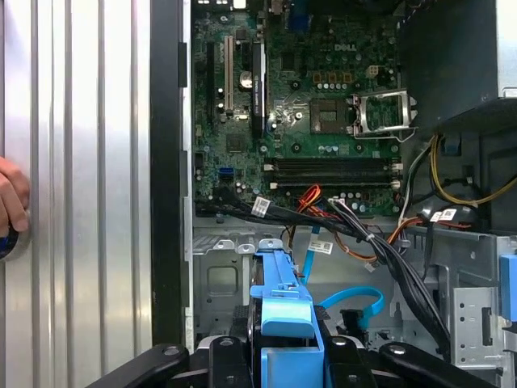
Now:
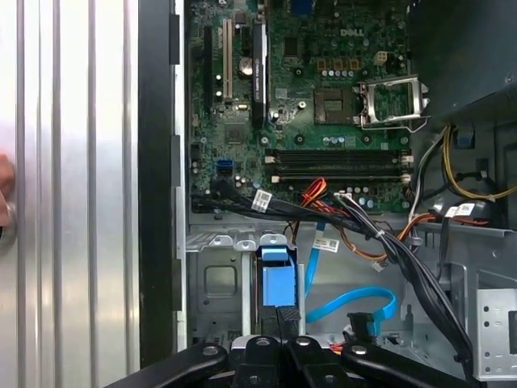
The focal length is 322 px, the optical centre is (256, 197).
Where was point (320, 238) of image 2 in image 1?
[315, 241]
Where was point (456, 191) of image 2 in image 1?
[442, 196]
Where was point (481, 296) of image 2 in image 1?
[458, 294]
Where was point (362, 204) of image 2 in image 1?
[354, 208]
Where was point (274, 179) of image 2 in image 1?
[272, 186]
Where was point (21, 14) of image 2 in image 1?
[35, 30]
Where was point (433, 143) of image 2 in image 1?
[422, 151]
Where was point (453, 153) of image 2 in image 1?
[441, 160]
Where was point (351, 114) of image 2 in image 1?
[345, 124]
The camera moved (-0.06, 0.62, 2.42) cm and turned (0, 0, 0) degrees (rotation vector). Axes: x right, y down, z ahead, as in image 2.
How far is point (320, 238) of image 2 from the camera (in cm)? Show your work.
Match in image 1: (315, 241)
Lens distortion: small
With the camera's turn undone = (315, 241) rotated by (0, 0, 0) degrees = (315, 241)
Shift in x = 315 - 320 = -5 px, too small to triangulate
Depth by eye: about 31.2 cm
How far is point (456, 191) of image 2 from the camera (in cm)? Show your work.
Match in image 1: (442, 196)
Lens distortion: small
With the camera's turn undone = (442, 196) rotated by (0, 0, 0) degrees = (442, 196)
Shift in x = 442 - 456 = -14 px
Pixels from centre = 442 - 256 = 186 px
Depth = (focal length * move right - pixels from centre * move ahead) / shift = (322 * (-0.06) - 186 * 2.42) / (-14) = (-19.32 - 450.12) / (-14) = -469.44 / (-14) = 33.5 cm
